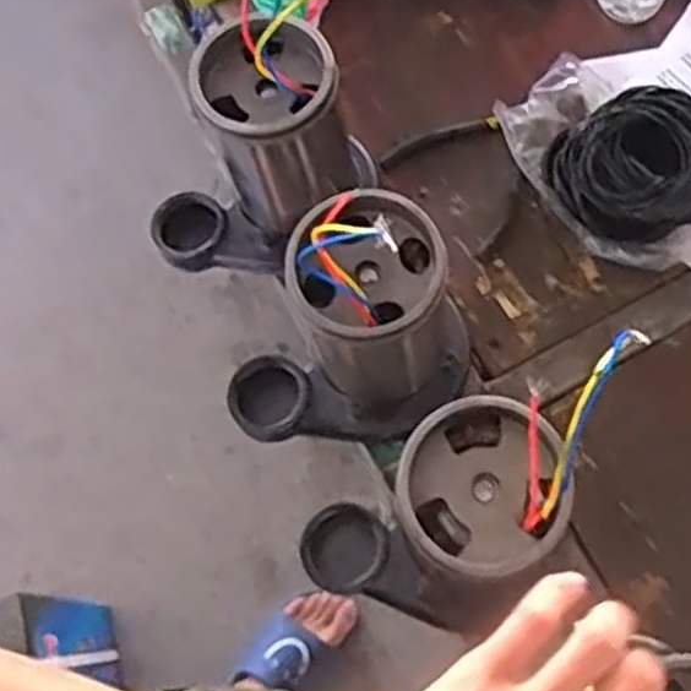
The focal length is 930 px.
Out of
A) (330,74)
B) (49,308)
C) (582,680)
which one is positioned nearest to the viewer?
(582,680)

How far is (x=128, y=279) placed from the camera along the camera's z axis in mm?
1661

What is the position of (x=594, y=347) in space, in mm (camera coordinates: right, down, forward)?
(189, 1, 697)

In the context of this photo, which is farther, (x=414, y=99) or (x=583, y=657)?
(x=414, y=99)

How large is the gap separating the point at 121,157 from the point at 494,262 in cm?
116.3

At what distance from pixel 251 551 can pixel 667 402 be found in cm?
92.8

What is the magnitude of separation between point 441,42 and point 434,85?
4.7 centimetres

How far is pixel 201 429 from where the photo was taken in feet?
5.20

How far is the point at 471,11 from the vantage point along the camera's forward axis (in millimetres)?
813

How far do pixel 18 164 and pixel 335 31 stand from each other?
113.0 centimetres

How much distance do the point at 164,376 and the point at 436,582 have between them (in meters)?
1.06

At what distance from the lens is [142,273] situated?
165.9 cm

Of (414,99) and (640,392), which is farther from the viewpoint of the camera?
(414,99)

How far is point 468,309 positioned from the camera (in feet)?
2.33

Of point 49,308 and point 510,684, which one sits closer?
point 510,684

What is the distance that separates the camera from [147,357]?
63.99 inches

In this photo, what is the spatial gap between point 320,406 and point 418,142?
9.39 inches

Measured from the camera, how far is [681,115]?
66.5 centimetres

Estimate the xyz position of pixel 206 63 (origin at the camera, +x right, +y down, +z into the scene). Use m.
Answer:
(-0.088, -0.179, 0.586)

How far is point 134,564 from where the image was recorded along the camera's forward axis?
142.8 centimetres

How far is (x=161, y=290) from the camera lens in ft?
5.39

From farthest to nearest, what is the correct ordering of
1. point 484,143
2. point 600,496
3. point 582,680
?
point 484,143 > point 600,496 > point 582,680

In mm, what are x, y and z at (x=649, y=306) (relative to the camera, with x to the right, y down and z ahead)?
(233, -29, 698)
